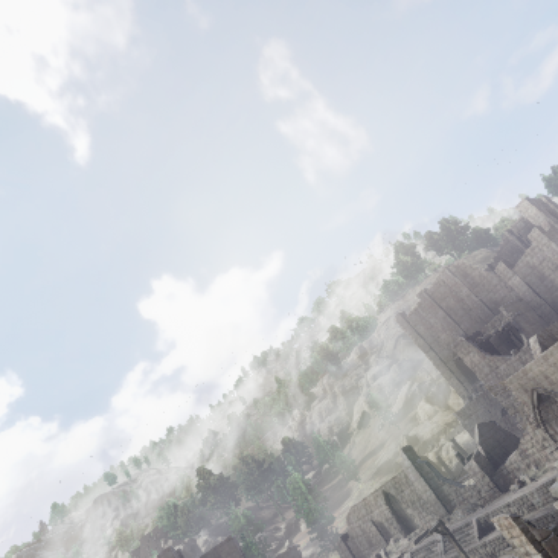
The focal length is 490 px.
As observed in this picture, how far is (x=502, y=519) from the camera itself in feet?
63.9

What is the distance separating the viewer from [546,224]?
5499 cm

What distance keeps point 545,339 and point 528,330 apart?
10986 mm

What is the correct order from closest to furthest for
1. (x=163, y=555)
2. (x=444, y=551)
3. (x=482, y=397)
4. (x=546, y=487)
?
1. (x=546, y=487)
2. (x=444, y=551)
3. (x=163, y=555)
4. (x=482, y=397)

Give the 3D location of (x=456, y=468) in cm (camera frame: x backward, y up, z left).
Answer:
(-6581, -2422, -2239)

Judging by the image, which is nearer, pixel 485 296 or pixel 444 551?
pixel 444 551

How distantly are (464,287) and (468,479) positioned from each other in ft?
69.1

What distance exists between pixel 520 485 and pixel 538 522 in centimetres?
503

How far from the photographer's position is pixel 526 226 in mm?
61800

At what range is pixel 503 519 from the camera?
19394mm

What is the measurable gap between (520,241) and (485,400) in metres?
20.1

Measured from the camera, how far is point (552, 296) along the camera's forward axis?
172ft

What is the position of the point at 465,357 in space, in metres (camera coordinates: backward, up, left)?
(-49.75, -7.55, -17.94)

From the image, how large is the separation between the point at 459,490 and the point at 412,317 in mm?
26585

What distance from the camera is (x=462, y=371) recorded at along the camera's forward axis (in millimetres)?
61124

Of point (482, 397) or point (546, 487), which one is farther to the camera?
point (482, 397)

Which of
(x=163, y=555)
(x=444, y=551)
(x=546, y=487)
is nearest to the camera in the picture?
(x=546, y=487)

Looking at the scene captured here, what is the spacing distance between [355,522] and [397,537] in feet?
15.4

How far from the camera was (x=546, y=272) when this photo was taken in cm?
5225

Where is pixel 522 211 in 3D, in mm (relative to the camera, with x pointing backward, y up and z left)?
(-56990, 7731, -26880)

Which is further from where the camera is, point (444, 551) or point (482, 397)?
point (482, 397)

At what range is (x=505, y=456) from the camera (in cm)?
4161

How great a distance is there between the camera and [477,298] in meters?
57.7
